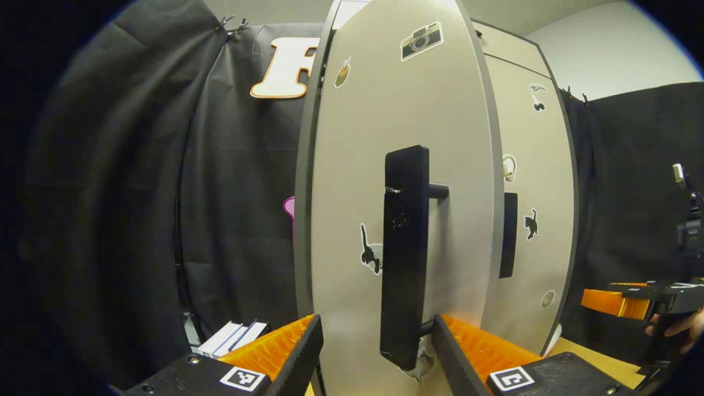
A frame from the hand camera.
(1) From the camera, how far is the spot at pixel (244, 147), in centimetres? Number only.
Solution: 67.2
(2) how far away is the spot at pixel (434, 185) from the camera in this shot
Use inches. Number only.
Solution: 5.4
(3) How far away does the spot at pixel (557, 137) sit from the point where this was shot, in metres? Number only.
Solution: 0.346
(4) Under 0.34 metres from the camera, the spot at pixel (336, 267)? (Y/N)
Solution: Y
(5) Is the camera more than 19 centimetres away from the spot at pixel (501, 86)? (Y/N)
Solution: Y
